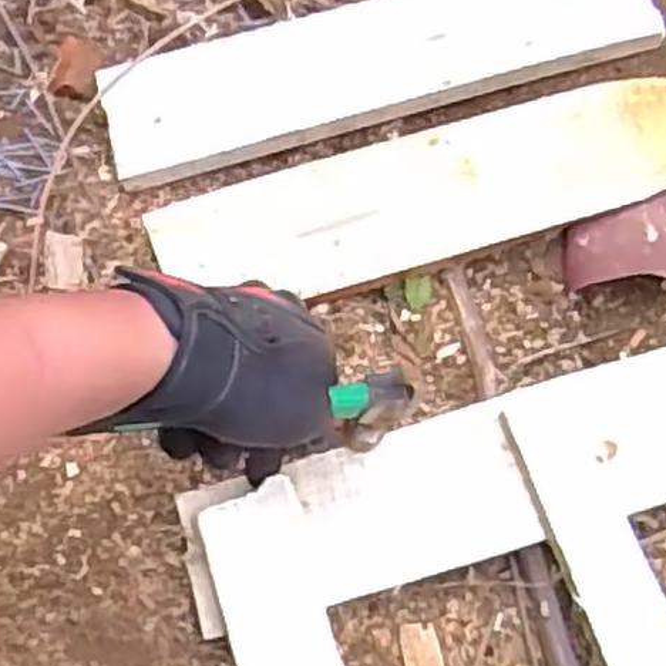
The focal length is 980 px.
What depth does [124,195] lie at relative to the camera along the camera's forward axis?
66.3cm

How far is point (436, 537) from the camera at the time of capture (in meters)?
0.559

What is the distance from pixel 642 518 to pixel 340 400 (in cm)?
20.7

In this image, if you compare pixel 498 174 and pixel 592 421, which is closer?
pixel 592 421

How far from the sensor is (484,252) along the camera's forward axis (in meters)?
0.642

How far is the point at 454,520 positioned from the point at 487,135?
26.1cm

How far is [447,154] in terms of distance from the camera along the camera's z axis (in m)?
0.653

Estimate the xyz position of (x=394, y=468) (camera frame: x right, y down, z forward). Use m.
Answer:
(0.037, 0.081, 0.577)

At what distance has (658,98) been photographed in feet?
2.195

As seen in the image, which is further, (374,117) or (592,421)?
(374,117)

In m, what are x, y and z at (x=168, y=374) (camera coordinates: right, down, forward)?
(-0.065, 0.017, 0.390)

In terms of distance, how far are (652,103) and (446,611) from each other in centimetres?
36.5

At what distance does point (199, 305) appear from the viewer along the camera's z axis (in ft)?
1.304

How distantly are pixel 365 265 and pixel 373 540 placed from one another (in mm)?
177

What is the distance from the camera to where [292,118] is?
673 millimetres

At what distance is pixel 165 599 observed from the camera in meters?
0.552

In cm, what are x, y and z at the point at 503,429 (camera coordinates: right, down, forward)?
(10.1, 5.7, 57.8)

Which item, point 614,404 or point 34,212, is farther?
point 34,212

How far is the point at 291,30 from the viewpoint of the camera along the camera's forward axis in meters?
0.702

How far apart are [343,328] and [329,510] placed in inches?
4.99

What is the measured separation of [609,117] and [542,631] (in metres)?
0.340
